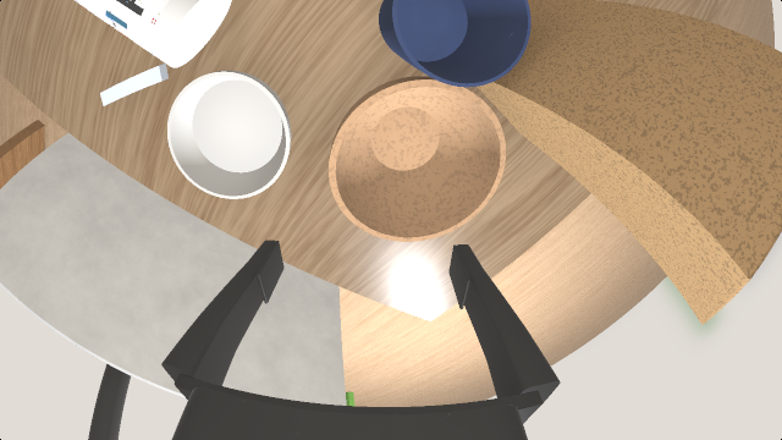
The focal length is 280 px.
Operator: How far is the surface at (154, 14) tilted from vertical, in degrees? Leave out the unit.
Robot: 89
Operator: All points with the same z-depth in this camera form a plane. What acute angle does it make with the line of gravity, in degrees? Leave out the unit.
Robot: 51
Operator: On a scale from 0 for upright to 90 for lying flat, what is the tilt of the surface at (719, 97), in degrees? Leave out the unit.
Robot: 0
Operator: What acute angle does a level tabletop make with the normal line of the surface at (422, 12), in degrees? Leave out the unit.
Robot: 90
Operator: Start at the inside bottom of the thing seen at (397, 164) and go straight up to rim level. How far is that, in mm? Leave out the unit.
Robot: 51
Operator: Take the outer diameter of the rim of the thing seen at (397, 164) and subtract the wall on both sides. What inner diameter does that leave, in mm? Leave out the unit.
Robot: 102
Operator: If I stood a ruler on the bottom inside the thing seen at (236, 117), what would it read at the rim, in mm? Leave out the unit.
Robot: 23
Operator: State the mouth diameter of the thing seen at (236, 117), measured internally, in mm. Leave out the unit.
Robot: 86
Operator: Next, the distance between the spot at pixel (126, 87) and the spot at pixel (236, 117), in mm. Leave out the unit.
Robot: 102
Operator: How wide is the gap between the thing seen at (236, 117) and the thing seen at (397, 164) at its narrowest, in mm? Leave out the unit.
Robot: 29
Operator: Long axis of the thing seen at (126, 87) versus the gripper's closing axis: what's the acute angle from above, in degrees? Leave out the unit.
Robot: 2
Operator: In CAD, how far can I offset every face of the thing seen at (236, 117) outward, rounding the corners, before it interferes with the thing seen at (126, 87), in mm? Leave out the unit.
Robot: 27
